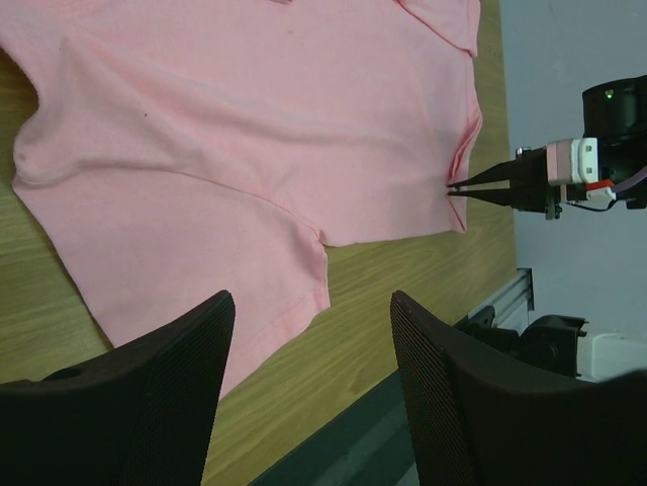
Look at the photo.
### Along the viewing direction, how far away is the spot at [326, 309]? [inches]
around 14.2 in

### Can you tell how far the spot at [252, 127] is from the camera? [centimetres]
around 29.4 cm

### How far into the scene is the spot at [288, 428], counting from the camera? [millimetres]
around 323 mm

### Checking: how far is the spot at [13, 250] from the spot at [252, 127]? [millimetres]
around 170 mm

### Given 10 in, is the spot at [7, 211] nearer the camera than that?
yes

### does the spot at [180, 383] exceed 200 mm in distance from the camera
no

